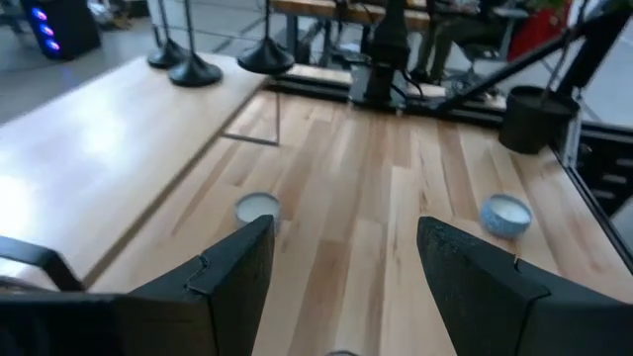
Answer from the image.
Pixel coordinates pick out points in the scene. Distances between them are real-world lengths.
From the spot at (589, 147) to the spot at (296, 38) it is 63 in.
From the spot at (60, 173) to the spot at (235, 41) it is 135 in.
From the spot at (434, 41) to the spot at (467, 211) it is 92 in.
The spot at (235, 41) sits 130 in from the camera.
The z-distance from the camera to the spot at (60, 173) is 10 in.
